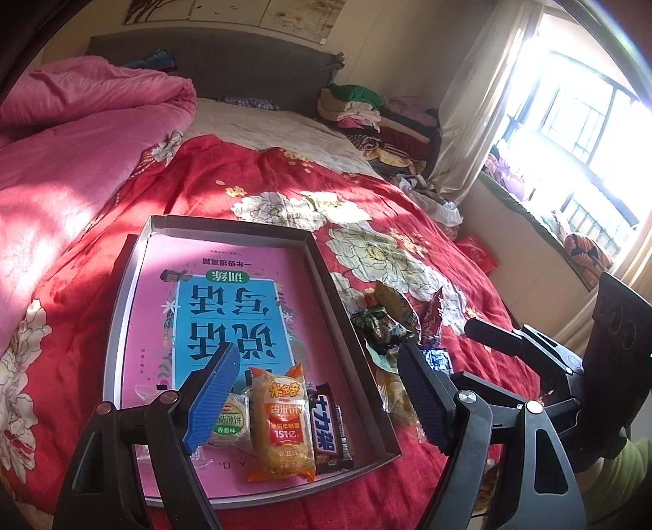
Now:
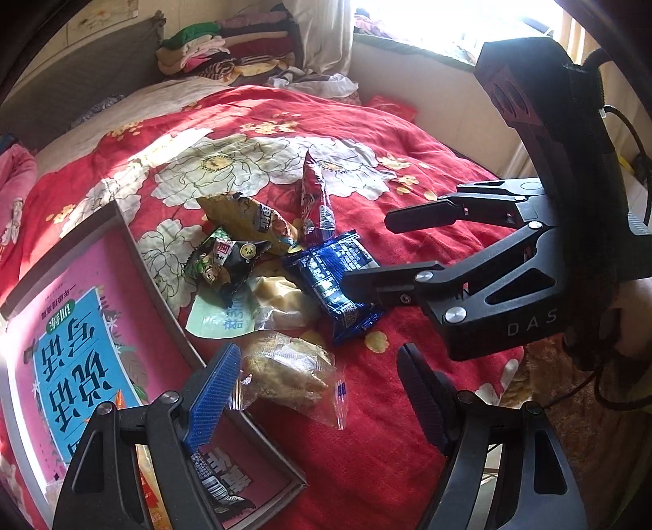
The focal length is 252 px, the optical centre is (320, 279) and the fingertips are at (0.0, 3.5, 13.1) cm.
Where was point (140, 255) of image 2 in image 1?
[332, 289]
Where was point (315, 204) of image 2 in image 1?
[435, 324]
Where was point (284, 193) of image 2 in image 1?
[415, 305]
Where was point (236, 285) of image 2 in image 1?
[389, 346]
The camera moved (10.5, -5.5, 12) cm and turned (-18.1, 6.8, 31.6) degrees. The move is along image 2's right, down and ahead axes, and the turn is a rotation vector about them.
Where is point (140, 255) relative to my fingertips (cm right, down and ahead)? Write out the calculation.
Same point in image 1: (332, 289)
Lens distortion: too large to triangulate
Depth by eye ≈ 15.4 cm
Right of the camera ≈ -13.6 cm
Down from the camera ≈ -1.8 cm
From the fingertips = (right, down, depth) − fingertips = (-13.6, -1.8, 15.4) − (0.0, 3.5, 13.1) = (-13.6, -5.3, 2.3) cm
Between the fingers? no
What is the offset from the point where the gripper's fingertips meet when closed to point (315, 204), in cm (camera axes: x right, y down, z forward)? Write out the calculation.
Same point in image 1: (435, 324)
Lens distortion: too large to triangulate
Depth by eye ≈ 19.9 cm
Right of the camera ≈ -0.5 cm
Down from the camera ≈ -6.1 cm
From the fingertips = (right, down, depth) − fingertips = (-0.5, -6.1, 19.9) − (0.0, 3.5, 13.1) = (-0.5, -9.6, 6.8) cm
Between the fingers? no
